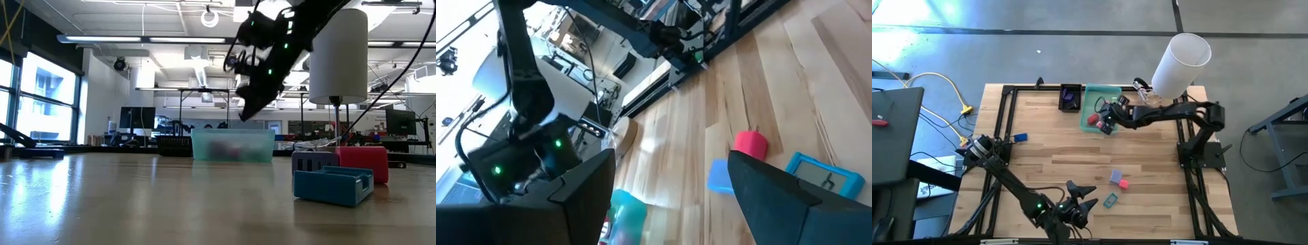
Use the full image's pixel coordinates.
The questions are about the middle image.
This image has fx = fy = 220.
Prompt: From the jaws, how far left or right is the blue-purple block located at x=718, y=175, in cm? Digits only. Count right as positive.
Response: 7.9

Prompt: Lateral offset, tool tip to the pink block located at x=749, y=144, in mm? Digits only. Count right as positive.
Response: 113

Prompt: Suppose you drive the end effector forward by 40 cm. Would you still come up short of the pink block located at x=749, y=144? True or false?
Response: False.

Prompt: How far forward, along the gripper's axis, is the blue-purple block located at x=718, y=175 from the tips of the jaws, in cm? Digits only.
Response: 17.3

